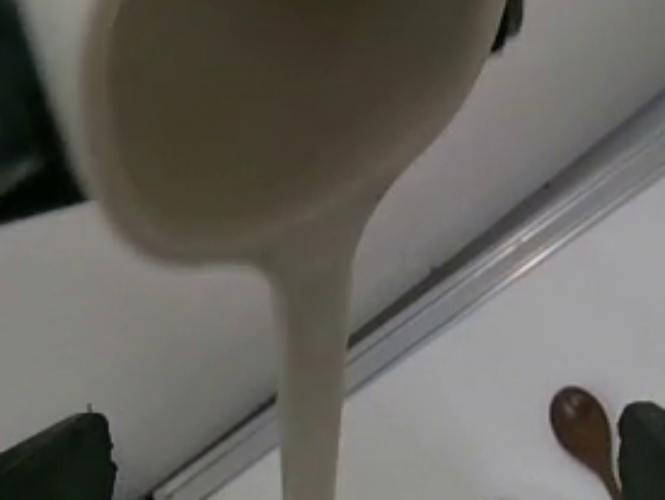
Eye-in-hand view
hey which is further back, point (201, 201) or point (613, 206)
Point (613, 206)
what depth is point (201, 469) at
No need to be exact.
76 centimetres
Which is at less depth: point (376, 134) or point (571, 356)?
Point (376, 134)
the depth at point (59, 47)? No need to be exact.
7 centimetres
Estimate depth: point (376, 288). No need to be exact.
82 centimetres
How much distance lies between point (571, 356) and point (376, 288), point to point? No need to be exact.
25 centimetres
